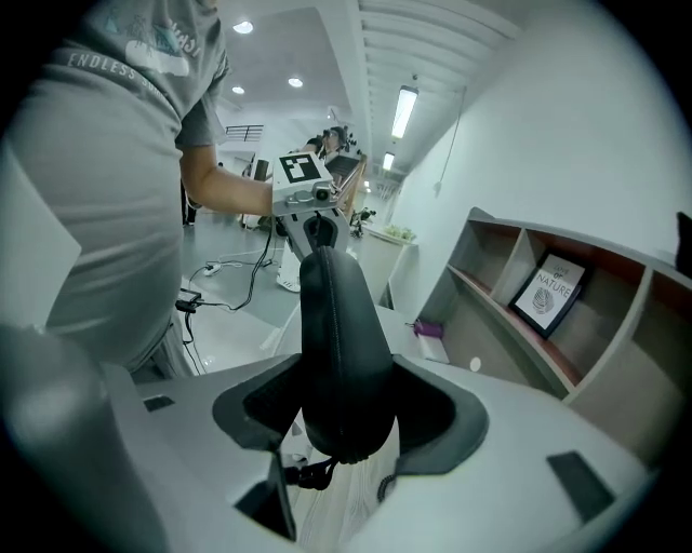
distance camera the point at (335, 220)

23.6 centimeters.

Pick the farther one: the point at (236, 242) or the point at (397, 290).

The point at (236, 242).

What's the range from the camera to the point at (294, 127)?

246.2 centimeters.

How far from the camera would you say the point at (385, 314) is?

78.5 centimeters.

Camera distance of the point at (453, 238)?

88.1 centimeters.

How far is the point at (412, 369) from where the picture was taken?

8.1 centimeters.

